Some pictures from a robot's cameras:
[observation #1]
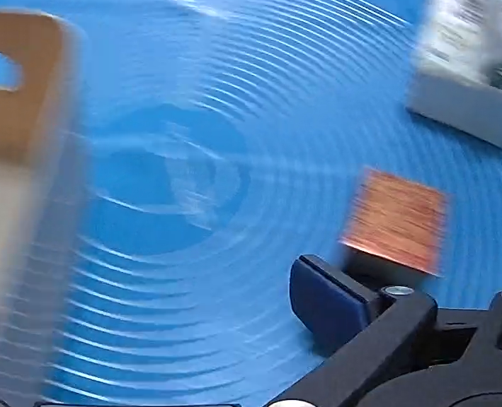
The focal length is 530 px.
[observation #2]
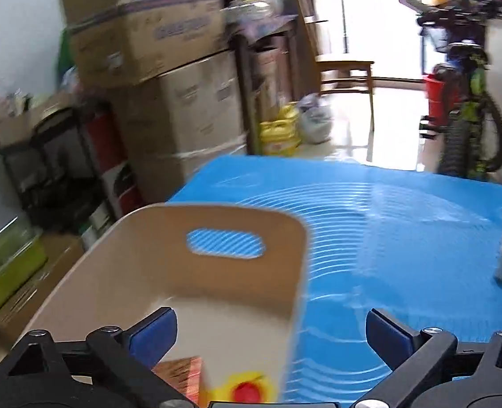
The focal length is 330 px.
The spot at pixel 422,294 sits 327mm from the camera.
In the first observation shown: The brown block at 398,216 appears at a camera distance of 298mm.
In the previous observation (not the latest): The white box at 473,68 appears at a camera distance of 353mm.
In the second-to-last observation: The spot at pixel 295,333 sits 295mm from the camera.
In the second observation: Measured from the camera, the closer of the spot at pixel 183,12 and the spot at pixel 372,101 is the spot at pixel 183,12.
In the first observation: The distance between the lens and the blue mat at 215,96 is 399mm.
